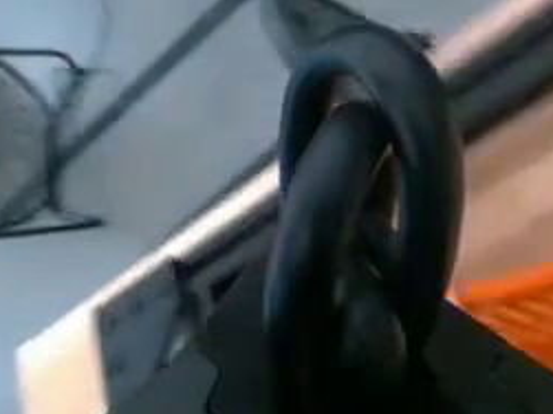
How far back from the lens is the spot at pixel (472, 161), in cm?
24.7 centimeters
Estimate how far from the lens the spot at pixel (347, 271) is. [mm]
75 millimeters
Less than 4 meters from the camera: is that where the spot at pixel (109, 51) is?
yep
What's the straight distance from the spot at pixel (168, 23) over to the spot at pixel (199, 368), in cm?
180.7 centimeters
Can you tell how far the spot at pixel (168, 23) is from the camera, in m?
1.791 meters
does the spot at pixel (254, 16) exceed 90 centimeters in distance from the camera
yep
